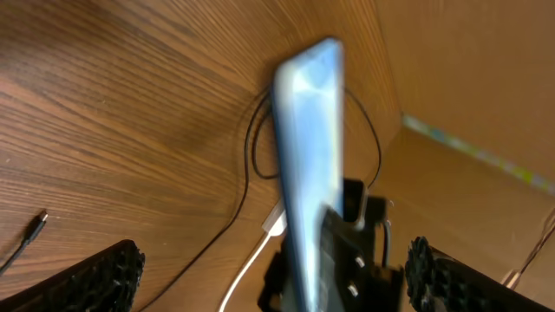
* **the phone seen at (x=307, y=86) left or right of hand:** right
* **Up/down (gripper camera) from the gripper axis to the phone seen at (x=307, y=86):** up
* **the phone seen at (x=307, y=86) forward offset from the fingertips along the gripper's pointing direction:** 0.042 meters
